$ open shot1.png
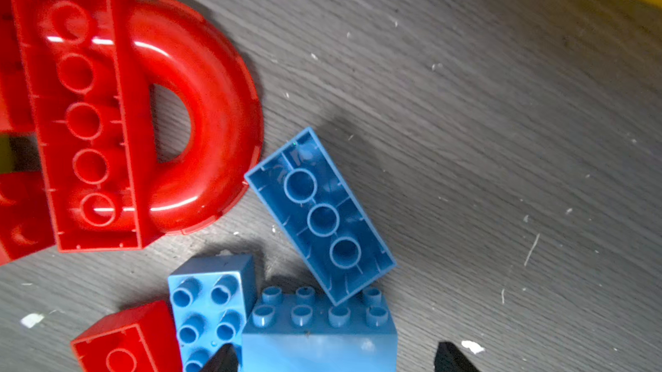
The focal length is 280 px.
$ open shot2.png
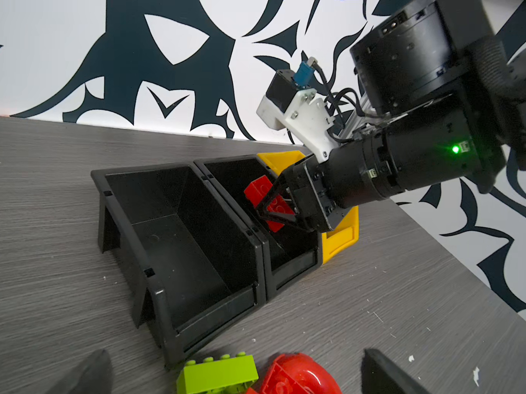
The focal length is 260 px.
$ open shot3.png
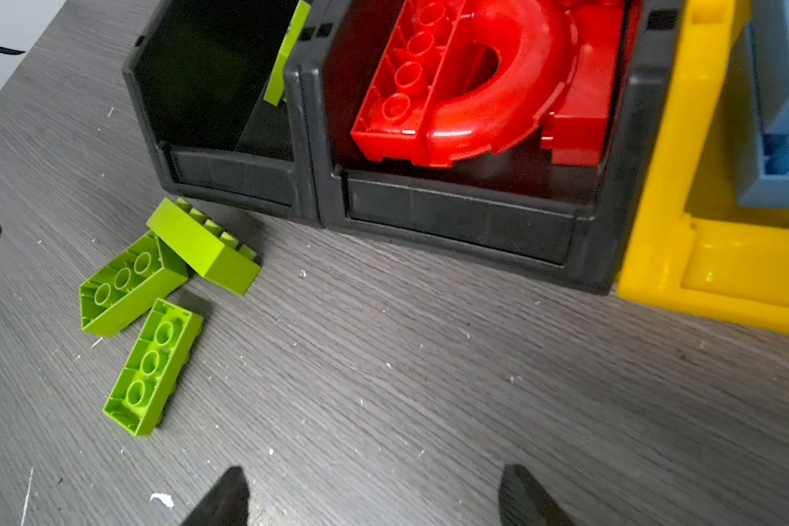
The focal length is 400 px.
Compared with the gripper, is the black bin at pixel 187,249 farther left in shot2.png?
yes

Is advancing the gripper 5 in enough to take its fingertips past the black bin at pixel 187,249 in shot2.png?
no

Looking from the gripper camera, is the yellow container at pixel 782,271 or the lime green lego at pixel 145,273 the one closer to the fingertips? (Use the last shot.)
yellow container

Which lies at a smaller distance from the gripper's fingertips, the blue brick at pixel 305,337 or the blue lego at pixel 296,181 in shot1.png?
blue brick

